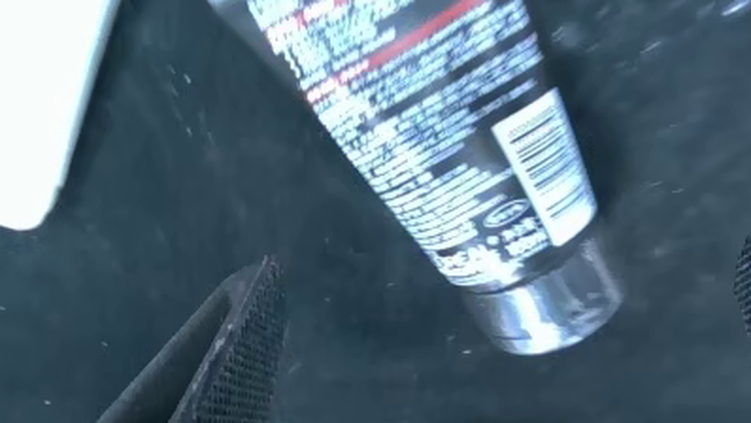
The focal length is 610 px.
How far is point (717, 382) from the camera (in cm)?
28.8
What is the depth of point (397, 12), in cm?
14.6
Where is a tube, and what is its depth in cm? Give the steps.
Position in the image: (391, 29)
Edges: (366, 181), (537, 38)
Size in pixels = sqrt((537 - 366)^2 + (181 - 38)^2) = 223 px
True size ≈ 5.6 cm
Distance from the camera = focal length * true size / size in pixels = 610 * 5.6 / 223 = 15.3 cm
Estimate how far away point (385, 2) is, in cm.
14.6
